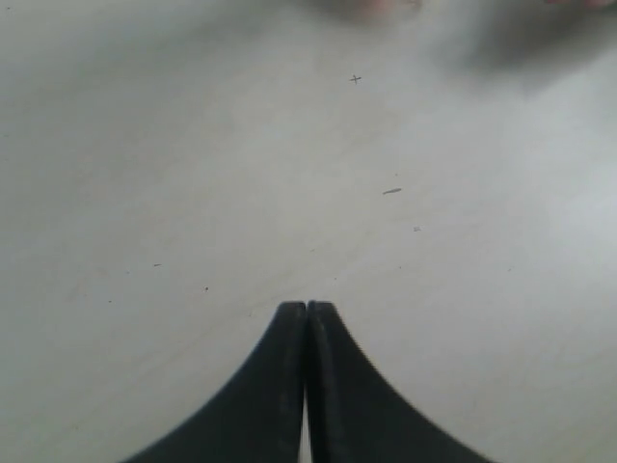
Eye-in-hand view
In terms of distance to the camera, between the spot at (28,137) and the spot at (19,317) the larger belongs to the spot at (28,137).
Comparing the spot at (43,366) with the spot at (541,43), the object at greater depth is the spot at (541,43).
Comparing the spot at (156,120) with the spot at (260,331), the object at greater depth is the spot at (156,120).
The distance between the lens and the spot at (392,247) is 0.31 m.
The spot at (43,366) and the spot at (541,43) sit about 0.44 m from each other.
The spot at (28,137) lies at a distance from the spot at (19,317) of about 0.13 m.
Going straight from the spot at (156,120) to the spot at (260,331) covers 0.18 m.
